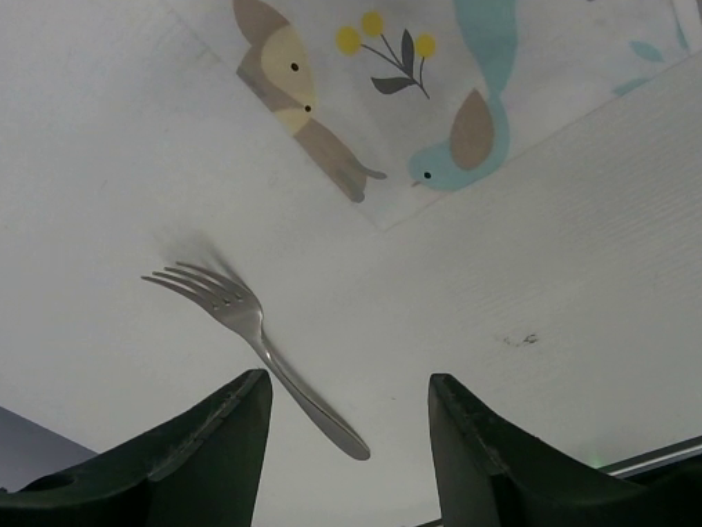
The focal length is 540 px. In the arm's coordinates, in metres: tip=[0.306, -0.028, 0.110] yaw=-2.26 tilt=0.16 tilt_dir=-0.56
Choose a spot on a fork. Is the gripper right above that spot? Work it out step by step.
Fork: at (225, 298)
Going straight down, the gripper lands at: (361, 209)
Gap right in the image ~ -0.065 m
Gap up in the image ~ -0.050 m
Image right, in the arm's axes = (cos(yaw), sin(yaw)) = (cos(-2.26), sin(-2.26)) = (-0.636, -0.772)
Image up, in the arm's axes = (-sin(yaw), cos(yaw)) = (0.772, -0.636)
Move = gap right * image right + gap up * image up = -0.065 * (-0.636, -0.772) + (-0.050) * (0.772, -0.636) = (0.003, 0.082) m
Goal = tip + move = (0.306, -0.028) + (0.003, 0.082) = (0.309, 0.054) m
Distance to move = sqrt(0.003**2 + 0.082**2) = 0.082 m
Lined up (within 0.02 m)? 0.082 >= 0.02, so no
